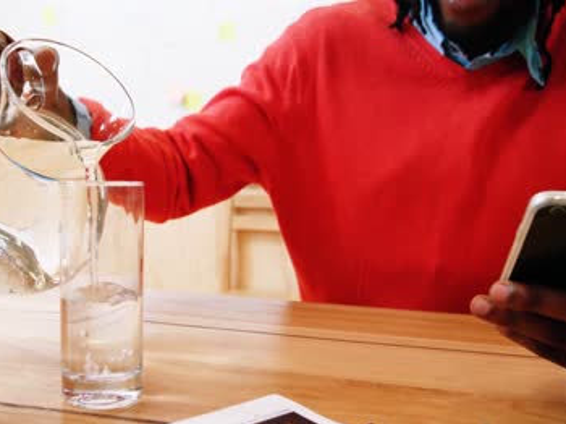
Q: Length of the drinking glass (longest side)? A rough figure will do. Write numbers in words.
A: One hundred sixty millimetres
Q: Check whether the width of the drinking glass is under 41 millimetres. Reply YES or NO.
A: NO
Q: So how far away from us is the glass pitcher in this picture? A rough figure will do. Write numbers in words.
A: Eight hundred six millimetres
